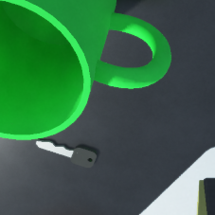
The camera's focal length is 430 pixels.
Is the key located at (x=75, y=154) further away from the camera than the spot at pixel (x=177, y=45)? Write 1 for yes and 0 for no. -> 1
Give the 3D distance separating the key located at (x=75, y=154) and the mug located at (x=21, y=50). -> 11.0cm
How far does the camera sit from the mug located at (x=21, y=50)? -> 27.5cm
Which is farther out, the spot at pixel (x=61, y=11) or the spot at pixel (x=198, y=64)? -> The spot at pixel (x=198, y=64)
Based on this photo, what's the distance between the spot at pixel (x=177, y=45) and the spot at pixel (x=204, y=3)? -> 3.4cm
